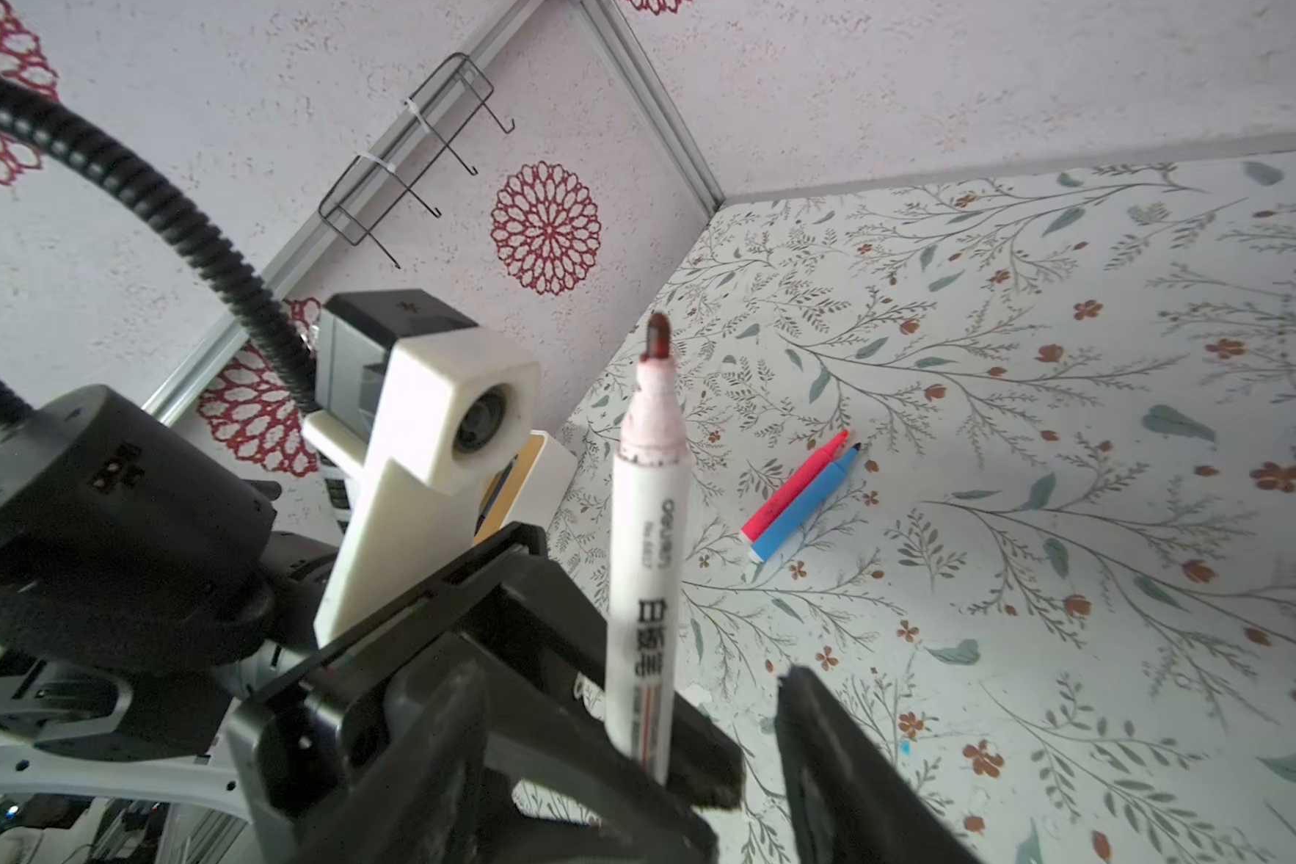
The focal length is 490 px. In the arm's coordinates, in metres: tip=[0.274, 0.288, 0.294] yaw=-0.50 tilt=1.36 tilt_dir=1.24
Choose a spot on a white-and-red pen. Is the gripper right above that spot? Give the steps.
White-and-red pen: pixel (646, 512)
Where the gripper would land: (663, 712)
Gap right in the image ≈ 0.019 m (measured parallel to the ground, though from here the point appears left of the landing spot)
Gap up in the image ≈ 0.019 m
Image right, in the arm's axes = (cos(yaw), sin(yaw)) = (cos(-0.50), sin(-0.50)) = (0.878, -0.479)
Image up, in the arm's axes = (-sin(yaw), cos(yaw)) = (0.479, 0.878)
Move = gap right * image right + gap up * image up = 0.019 * (0.878, -0.479) + 0.019 * (0.479, 0.878) = (0.026, 0.008) m
Target = tip + move = (0.274, 0.288) + (0.026, 0.008) = (0.300, 0.296) m
Distance to move = sqrt(0.026^2 + 0.008^2) = 0.027 m
Lined up (within 0.02 m)? 0.027 >= 0.02, so no
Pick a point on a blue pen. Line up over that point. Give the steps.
Blue pen: pixel (836, 470)
Where the gripper would land: (663, 712)
Gap right in the image ≈ 0.013 m
Gap up in the image ≈ 0.228 m
Image right, in the arm's axes = (cos(yaw), sin(yaw)) = (cos(-0.50), sin(-0.50)) = (0.878, -0.479)
Image up, in the arm's axes = (-sin(yaw), cos(yaw)) = (0.479, 0.878)
Move = gap right * image right + gap up * image up = 0.013 * (0.878, -0.479) + 0.228 * (0.479, 0.878) = (0.121, 0.194) m
Target = tip + move = (0.274, 0.288) + (0.121, 0.194) = (0.395, 0.482) m
Distance to move = sqrt(0.121^2 + 0.194^2) = 0.229 m
Lined up before moving (within 0.02 m)? 0.229 >= 0.02, so no
